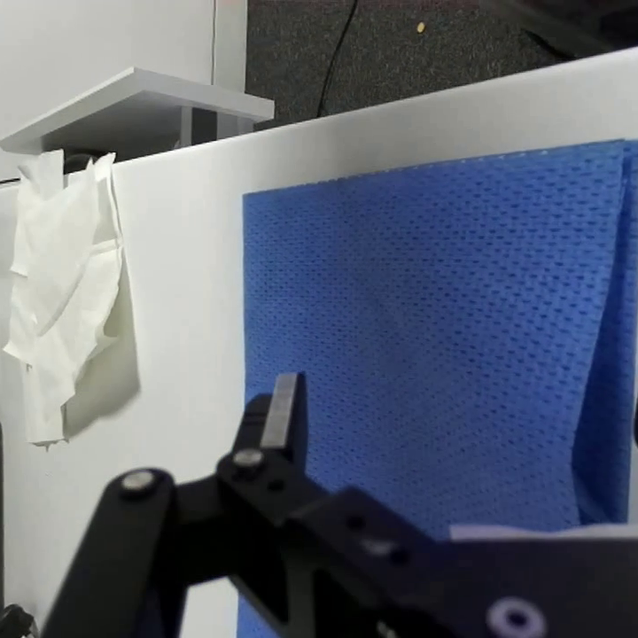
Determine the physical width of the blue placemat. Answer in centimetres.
The blue placemat: about 12.3 cm.
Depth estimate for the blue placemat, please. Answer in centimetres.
Roughly 20.6 cm from the viewpoint.
